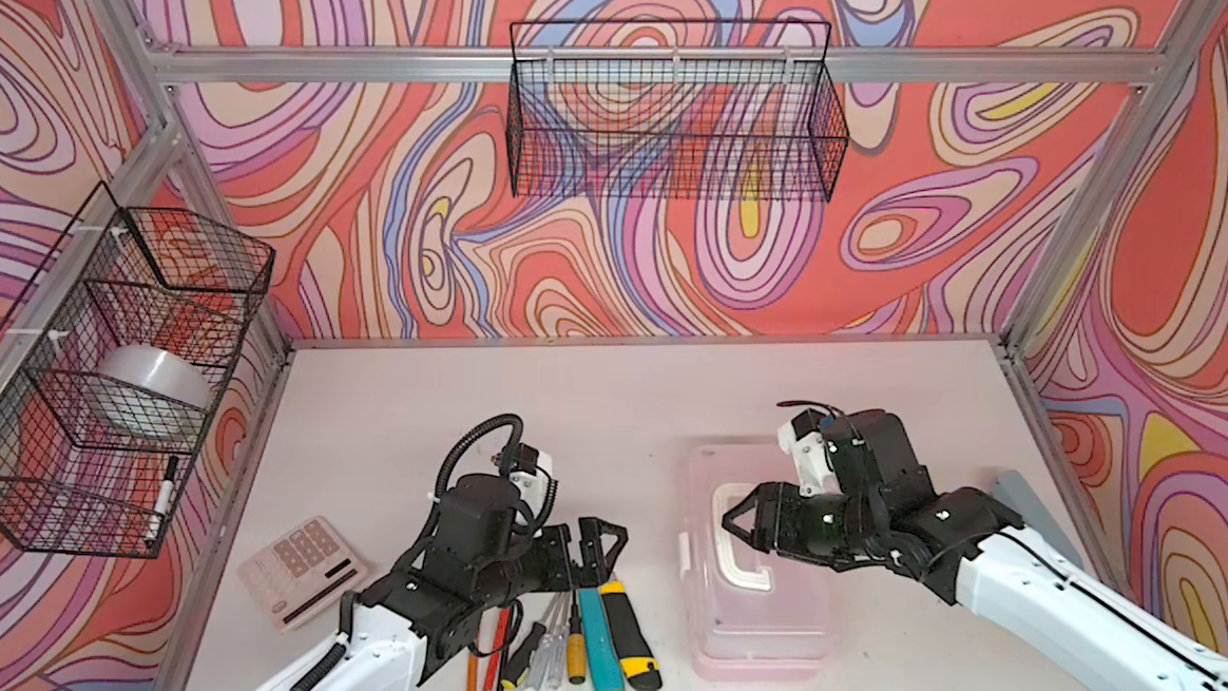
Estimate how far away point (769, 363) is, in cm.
125.4
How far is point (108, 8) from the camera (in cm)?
84.7
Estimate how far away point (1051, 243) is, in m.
1.151
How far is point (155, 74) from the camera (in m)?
0.909
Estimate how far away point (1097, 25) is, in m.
0.921
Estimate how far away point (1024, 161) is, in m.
1.055
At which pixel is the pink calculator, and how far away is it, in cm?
(304, 570), 95.2 cm
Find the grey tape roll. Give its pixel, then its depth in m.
(148, 369), 0.755 m
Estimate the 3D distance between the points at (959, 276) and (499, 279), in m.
0.713
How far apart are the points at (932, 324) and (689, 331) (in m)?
0.400
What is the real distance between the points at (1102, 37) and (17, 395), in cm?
121.9
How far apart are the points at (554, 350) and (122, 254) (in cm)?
61.8
